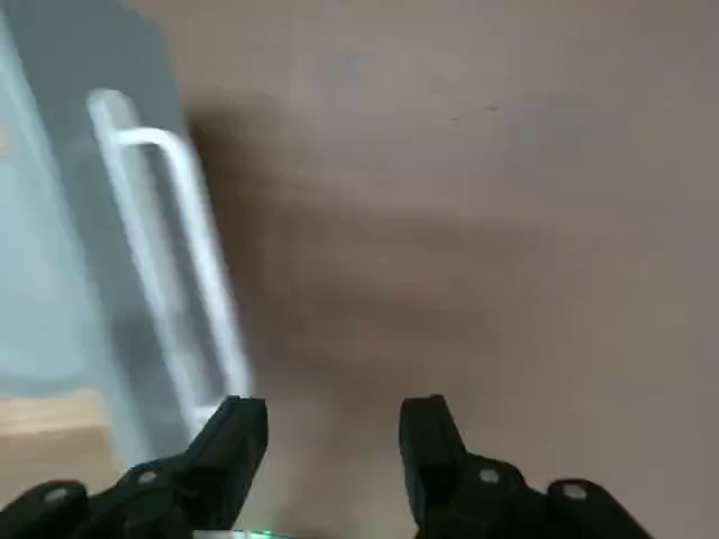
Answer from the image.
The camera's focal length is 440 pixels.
what is distance of the spot at pixel <464, 417> to the camera
(Unit: centimetres) Return JSON. Answer: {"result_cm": 53.9}
Find which of the spot at pixel <445, 129> and the spot at pixel <221, 326> lies farther from the camera. Return JSON. Answer: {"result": "spot at pixel <445, 129>"}
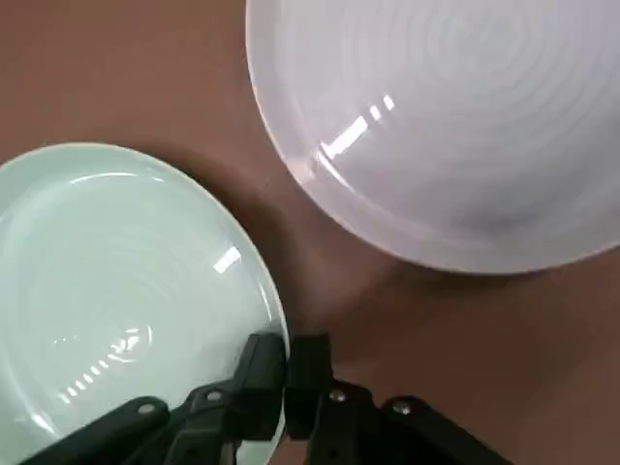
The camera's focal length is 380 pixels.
what is distance of the spot at pixel <41, 98> to the camera
(Unit: centimetres) Return JSON. Answer: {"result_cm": 18.4}
Find which of the spot at pixel <431, 171> and the spot at pixel <61, 254> lies farther from the camera. Return JSON. Answer: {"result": "spot at pixel <61, 254>"}
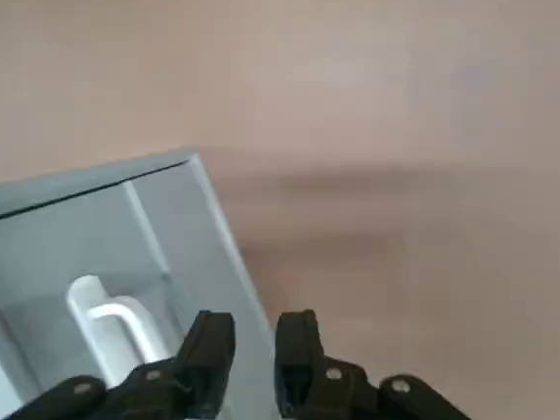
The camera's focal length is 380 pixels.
what is distance of the spot at pixel <192, 286> to the camera
(Unit: centimetres) Return JSON. Answer: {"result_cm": 37.9}
Find which of the spot at pixel <554, 269> and the spot at pixel <142, 194> lies farther from the camera. Return JSON. Answer: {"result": "spot at pixel <554, 269>"}
